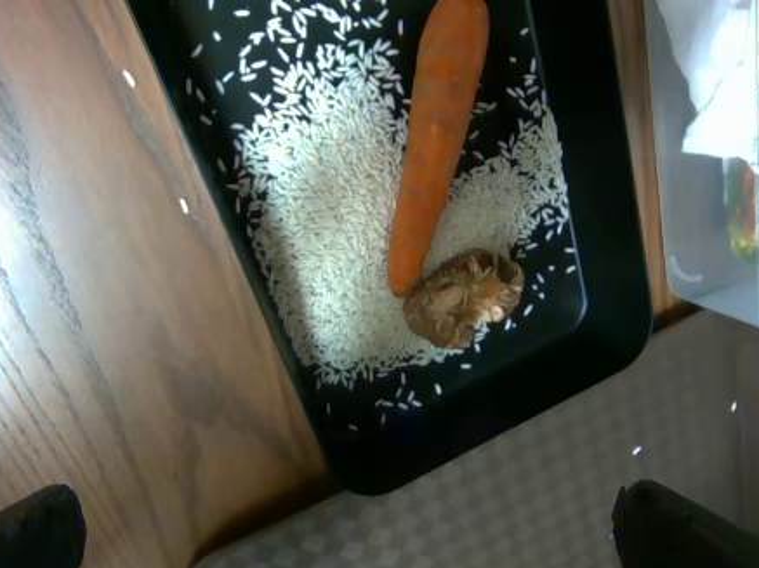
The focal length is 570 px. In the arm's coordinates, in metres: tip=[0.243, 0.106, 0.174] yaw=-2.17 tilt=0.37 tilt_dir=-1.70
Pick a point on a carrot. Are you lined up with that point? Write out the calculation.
Carrot: pixel (457, 28)
Spot straight below the gripper: (220, 277)
Offset right in the picture ≈ 0.099 m
Offset up in the picture ≈ 0.107 m
Picture right, in the arm's axes = (cos(yaw), sin(yaw)) = (cos(-2.17), sin(-2.17)) = (-0.564, -0.826)
Picture up, in the arm's axes = (-sin(yaw), cos(yaw)) = (0.826, -0.564)
Move = offset right × picture right + offset up × picture up = 0.099 × (-0.564, -0.826) + 0.107 × (0.826, -0.564) = (0.033, -0.142) m
New position = tip + move = (0.243, 0.106) + (0.033, -0.142) = (0.276, -0.036) m
Length of the move = √(0.033² + (-0.142)²) = 0.146 m
Lined up (within 0.02 m)? 0.146 ≥ 0.02, so no
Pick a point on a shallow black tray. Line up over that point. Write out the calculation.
Shallow black tray: pixel (542, 362)
Spot straight below the gripper: (220, 277)
Offset right in the picture ≈ 0.178 m
Offset up in the picture ≈ -0.059 m
Picture right, in the arm's axes = (cos(yaw), sin(yaw)) = (cos(-2.17), sin(-2.17)) = (-0.564, -0.826)
Picture up, in the arm's axes = (-sin(yaw), cos(yaw)) = (0.826, -0.564)
Move = offset right × picture right + offset up × picture up = 0.178 × (-0.564, -0.826) + (-0.059) × (0.826, -0.564) = (-0.149, -0.114) m
New position = tip + move = (0.243, 0.106) + (-0.149, -0.114) = (0.094, -0.008) m
Length of the move = √((-0.149)² + (-0.114)²) = 0.188 m
Lined up to begin with (within 0.02 m)? 0.188 ≥ 0.02, so no
